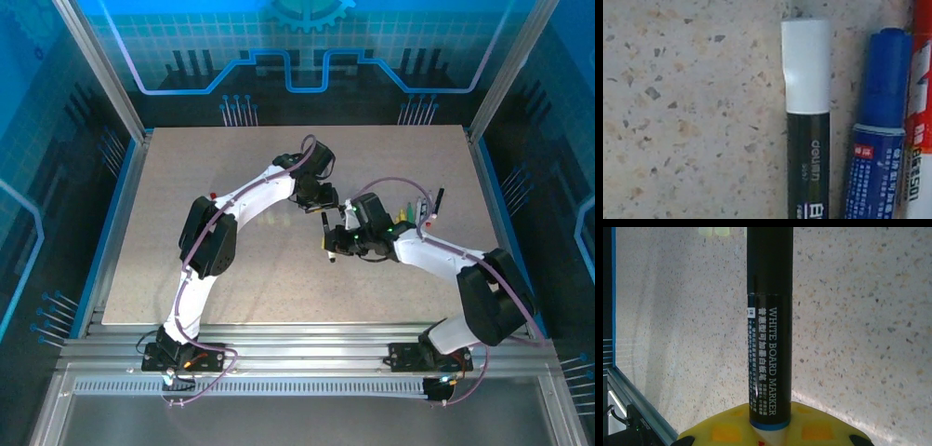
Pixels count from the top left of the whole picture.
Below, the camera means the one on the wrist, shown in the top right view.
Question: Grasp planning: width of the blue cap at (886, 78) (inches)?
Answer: roughly 0.6 in

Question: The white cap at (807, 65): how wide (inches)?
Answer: roughly 0.6 in

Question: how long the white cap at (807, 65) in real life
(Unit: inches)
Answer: roughly 1.2 in

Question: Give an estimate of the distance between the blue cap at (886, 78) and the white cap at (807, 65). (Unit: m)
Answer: roughly 0.033 m

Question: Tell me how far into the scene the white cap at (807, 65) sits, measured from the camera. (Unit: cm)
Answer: roughly 15.8 cm

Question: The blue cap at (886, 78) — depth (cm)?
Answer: roughly 17.3 cm

